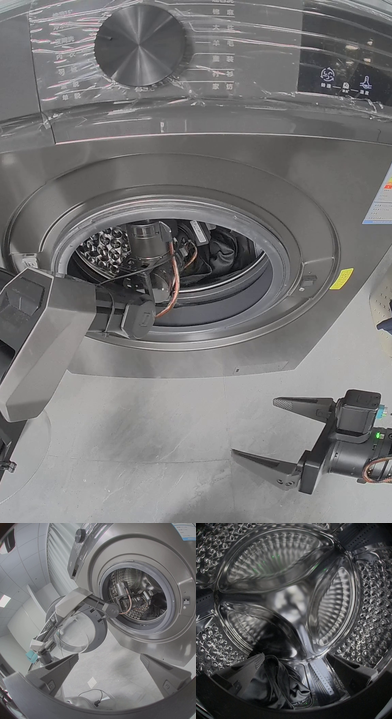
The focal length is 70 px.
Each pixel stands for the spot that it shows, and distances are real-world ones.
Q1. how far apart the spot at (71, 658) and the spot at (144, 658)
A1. 10.7 cm

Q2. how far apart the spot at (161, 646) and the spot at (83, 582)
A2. 52.8 cm

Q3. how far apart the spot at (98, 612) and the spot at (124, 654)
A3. 48.4 cm

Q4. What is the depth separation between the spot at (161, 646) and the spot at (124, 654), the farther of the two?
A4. 34.5 cm

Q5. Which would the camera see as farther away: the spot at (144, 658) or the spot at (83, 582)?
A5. the spot at (83, 582)

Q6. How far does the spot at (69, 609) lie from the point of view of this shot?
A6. 23.7 cm

